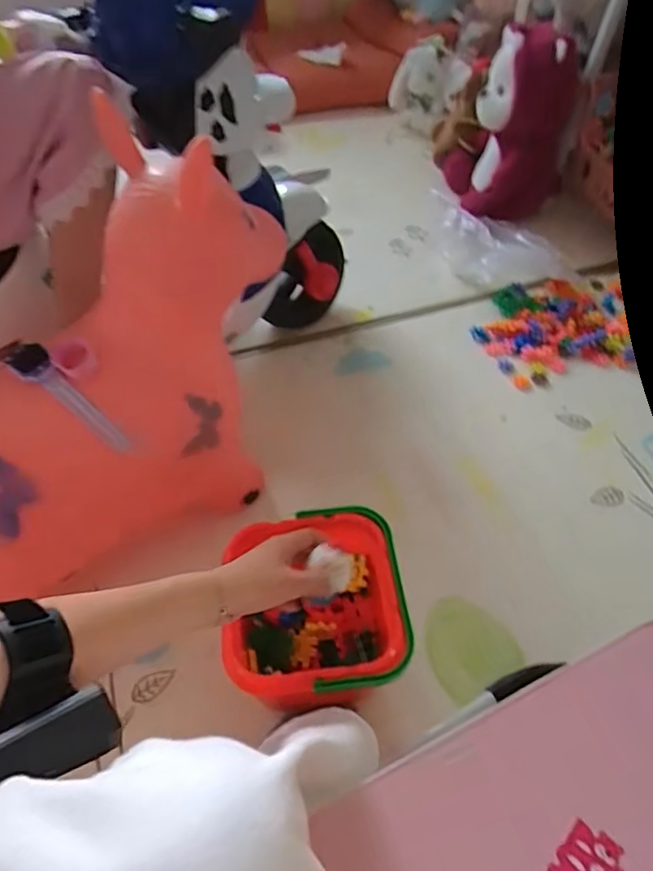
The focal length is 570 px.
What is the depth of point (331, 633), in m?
0.549
